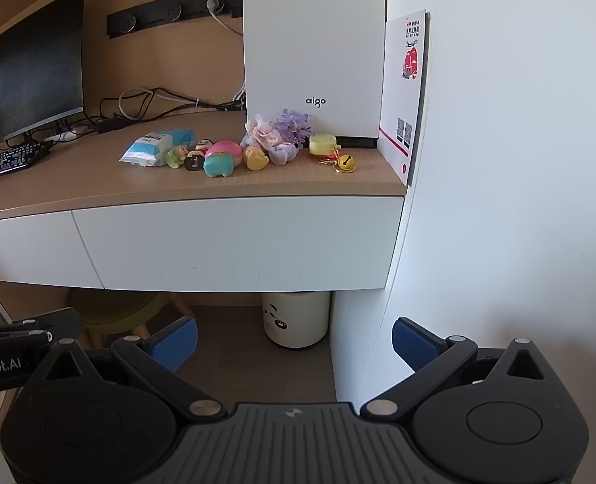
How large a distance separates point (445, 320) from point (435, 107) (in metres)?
0.222

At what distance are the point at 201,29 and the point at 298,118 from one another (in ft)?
1.785

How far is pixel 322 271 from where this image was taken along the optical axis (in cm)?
43.3

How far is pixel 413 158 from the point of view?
0.337 metres

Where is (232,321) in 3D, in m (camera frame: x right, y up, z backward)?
(-0.267, -0.327, -1.180)

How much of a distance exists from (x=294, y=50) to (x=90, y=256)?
1.486ft

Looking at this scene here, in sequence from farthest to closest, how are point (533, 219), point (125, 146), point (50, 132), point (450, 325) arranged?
point (50, 132) > point (125, 146) > point (450, 325) > point (533, 219)

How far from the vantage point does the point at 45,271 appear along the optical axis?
0.416 m

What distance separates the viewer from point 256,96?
0.421 meters

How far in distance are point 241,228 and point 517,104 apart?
0.336 metres

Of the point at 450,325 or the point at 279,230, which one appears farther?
the point at 279,230

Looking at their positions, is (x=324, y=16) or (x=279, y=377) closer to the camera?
(x=324, y=16)

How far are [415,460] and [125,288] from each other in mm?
506

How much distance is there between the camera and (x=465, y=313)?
0.235 meters

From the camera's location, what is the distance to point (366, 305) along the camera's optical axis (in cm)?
58.5

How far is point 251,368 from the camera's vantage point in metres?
1.013

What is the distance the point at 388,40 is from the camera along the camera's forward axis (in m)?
0.354

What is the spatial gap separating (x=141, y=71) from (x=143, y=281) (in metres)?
0.691

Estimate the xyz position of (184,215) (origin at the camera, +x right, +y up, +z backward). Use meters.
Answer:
(-0.148, 0.034, -0.370)

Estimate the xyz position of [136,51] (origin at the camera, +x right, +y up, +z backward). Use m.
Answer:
(-0.489, 0.583, -0.674)

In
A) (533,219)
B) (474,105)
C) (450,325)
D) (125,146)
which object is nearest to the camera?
(533,219)

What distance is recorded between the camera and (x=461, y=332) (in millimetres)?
239

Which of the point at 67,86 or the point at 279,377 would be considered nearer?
the point at 67,86
